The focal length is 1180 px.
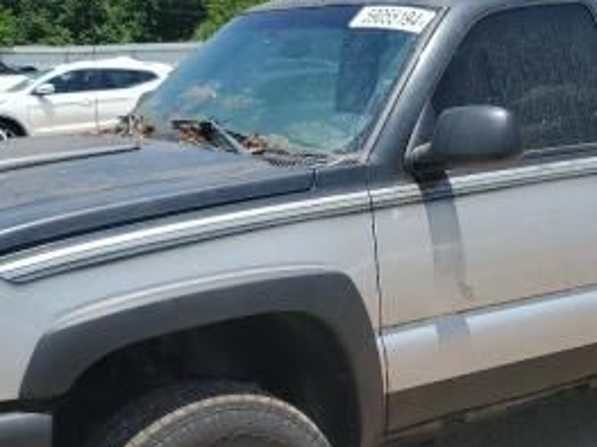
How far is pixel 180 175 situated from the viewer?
3455mm

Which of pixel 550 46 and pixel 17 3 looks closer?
pixel 550 46

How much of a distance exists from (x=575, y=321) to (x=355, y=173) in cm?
102

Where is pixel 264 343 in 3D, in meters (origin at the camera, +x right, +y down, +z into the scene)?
(-0.10, 0.37, 3.65)

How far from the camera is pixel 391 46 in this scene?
3.86 meters

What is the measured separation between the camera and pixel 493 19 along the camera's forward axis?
154 inches

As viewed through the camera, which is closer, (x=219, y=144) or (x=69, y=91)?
(x=219, y=144)

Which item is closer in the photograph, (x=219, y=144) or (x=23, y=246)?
(x=23, y=246)

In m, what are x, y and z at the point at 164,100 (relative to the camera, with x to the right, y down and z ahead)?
(-0.50, -0.46, 4.53)

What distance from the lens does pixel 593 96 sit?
4088mm

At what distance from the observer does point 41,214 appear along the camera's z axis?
123 inches

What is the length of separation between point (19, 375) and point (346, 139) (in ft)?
4.13

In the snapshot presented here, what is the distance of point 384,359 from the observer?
3.56 metres

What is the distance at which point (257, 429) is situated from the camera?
3.26m

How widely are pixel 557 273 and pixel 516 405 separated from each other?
1.62 feet

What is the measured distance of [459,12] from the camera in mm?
3852

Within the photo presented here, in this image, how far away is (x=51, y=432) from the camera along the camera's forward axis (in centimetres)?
300

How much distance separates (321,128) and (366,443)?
39.7 inches

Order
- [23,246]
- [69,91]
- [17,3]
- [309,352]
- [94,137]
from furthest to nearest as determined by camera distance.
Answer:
[17,3]
[69,91]
[94,137]
[309,352]
[23,246]

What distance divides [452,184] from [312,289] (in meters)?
0.61

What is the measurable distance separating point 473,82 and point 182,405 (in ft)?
4.73

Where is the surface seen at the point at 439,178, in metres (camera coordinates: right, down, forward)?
(0.44, -0.14, 3.62)

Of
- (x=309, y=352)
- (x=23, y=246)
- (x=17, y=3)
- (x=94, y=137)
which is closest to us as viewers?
(x=23, y=246)
